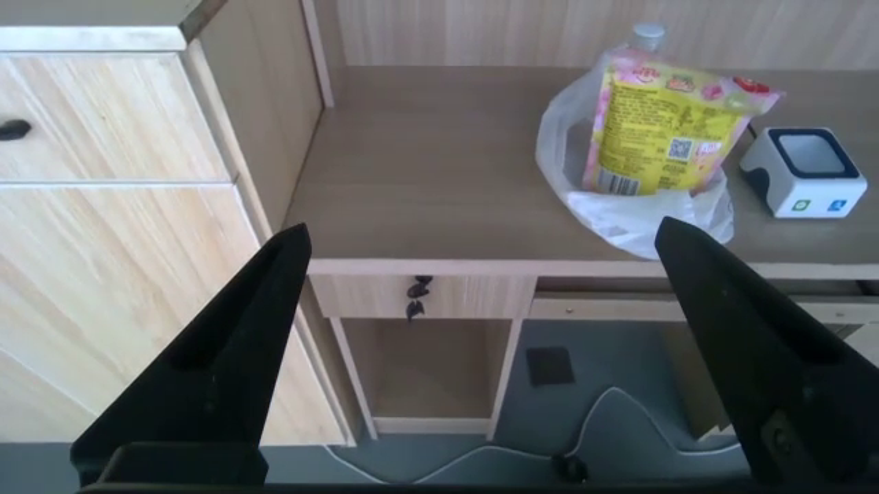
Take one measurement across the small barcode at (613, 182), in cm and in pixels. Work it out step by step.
Real size ≈ 4.6 cm
Edges: (600, 178), (636, 191)
Size in pixels = sqrt((636 - 600)^2 + (191 - 178)^2) = 38 px
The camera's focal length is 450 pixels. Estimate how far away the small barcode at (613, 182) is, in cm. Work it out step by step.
Distance = focal length * real size / size in pixels = 450 * 4.6 / 38 = 54.5 cm
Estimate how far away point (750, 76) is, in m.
0.796
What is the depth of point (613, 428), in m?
1.067
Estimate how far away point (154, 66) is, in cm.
36.0
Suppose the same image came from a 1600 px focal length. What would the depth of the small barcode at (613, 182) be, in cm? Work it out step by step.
Distance = focal length * real size / size in pixels = 1600 * 4.6 / 38 = 193.7 cm
